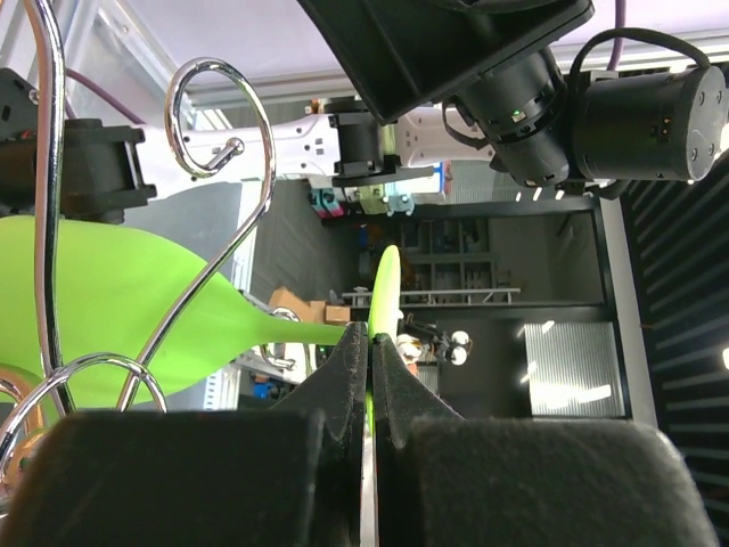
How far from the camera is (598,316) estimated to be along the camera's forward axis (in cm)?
371.3

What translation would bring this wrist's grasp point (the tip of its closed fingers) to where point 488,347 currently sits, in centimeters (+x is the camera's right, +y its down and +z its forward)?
(99.0, 57.1, 363.1)

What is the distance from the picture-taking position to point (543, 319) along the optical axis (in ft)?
12.387

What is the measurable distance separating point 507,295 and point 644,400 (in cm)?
150.5

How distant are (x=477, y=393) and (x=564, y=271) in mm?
1569

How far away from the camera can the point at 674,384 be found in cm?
314.6

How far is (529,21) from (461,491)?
0.205 metres

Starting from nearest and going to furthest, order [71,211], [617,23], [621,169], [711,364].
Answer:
[621,169], [617,23], [71,211], [711,364]

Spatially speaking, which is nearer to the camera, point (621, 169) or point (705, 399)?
point (621, 169)

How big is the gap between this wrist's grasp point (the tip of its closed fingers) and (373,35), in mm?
135

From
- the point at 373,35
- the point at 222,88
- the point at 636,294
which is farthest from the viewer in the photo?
the point at 636,294

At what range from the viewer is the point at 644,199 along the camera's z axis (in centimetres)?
351.2

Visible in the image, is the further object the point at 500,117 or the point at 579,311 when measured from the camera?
the point at 579,311

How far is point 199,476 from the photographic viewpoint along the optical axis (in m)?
0.032

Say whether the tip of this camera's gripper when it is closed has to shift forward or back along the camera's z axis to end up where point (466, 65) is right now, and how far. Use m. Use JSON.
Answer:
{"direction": "forward", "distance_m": 0.052}

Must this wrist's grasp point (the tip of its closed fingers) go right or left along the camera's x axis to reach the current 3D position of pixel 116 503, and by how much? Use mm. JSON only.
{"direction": "left", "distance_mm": 17}

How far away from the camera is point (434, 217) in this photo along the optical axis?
4269 mm

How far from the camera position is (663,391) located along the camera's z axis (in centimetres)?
327.8

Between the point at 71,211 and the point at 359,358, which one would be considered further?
the point at 71,211

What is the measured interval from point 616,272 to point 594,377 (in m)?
0.894

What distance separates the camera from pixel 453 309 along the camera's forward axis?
3.941 meters

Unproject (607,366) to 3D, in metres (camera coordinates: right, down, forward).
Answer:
(1.917, 0.721, 3.586)

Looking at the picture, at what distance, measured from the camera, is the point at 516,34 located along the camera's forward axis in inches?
7.47

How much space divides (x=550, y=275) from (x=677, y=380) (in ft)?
4.898

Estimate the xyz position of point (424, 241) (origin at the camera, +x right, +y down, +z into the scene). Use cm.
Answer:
(64.3, -44.6, 544.8)

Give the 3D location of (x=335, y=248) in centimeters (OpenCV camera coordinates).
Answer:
(-38.5, -30.4, 476.6)

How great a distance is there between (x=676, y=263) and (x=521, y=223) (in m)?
1.649
